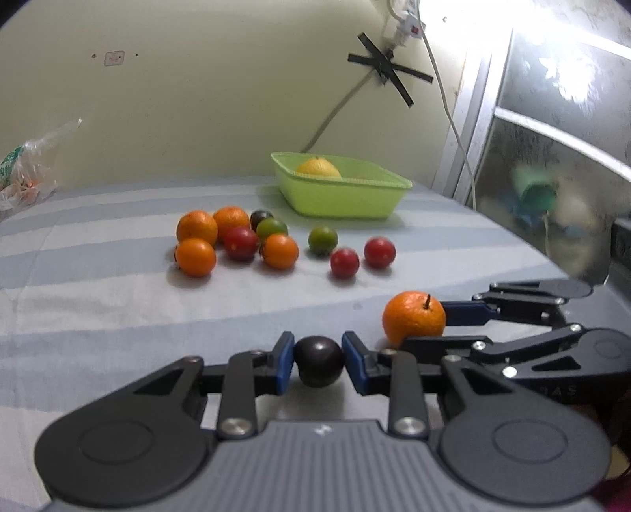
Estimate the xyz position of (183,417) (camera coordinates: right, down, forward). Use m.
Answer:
(-0.034, 0.036, 0.060)

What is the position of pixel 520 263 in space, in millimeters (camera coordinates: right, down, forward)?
(297, -11, 367)

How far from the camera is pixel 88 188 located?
1.175ft

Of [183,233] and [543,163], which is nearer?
[183,233]

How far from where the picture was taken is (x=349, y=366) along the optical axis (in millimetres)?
133

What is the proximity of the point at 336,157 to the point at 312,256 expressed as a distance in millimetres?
265

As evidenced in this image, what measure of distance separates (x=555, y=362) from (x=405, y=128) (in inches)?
24.56

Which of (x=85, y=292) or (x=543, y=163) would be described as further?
(x=543, y=163)

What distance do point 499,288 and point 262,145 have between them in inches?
17.75

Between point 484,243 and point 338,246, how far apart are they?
24.9cm

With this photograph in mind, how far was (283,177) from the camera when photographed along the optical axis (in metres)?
0.348

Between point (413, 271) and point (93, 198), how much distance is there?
17.25 inches

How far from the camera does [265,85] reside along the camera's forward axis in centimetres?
42.5

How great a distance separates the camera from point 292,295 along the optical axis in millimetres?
223

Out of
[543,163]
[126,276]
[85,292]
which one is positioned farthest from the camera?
[543,163]

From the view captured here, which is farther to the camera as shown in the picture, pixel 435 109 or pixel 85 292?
pixel 435 109

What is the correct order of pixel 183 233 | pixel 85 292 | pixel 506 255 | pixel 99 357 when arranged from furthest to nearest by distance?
pixel 506 255 → pixel 183 233 → pixel 85 292 → pixel 99 357

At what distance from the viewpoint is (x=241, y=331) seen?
18.3 cm

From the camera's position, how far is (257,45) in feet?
1.225

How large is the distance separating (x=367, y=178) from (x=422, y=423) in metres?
0.451

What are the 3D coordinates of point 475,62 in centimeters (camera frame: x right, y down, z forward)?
(38.5, -52.6, 52.3)

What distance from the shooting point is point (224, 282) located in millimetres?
220

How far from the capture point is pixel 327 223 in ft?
1.142
